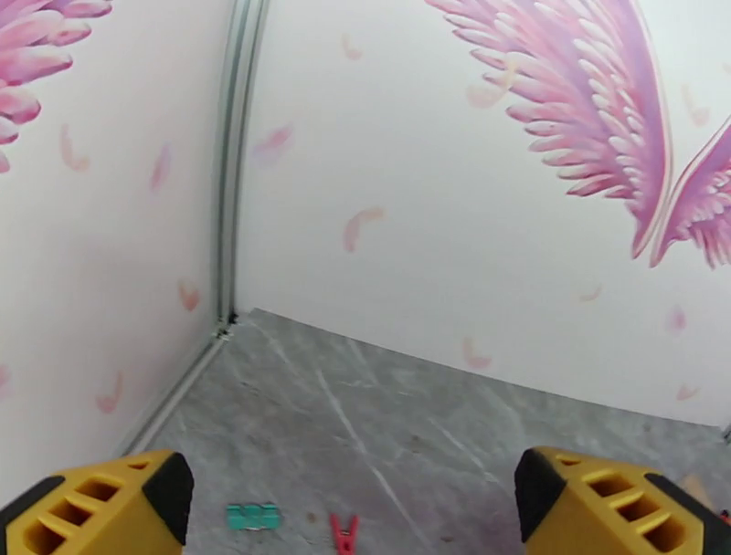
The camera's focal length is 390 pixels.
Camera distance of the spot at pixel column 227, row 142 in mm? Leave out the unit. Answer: 451
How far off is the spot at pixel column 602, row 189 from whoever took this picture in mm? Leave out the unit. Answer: 408
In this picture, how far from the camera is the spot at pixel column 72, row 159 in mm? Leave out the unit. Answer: 235
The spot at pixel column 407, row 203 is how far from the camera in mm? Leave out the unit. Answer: 479
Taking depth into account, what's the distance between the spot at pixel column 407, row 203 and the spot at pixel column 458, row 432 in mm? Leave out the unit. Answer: 307
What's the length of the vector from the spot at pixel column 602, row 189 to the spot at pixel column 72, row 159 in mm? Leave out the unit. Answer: 582
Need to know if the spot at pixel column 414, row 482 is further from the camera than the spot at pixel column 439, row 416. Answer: No
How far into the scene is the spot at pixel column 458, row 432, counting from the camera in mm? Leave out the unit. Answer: 472
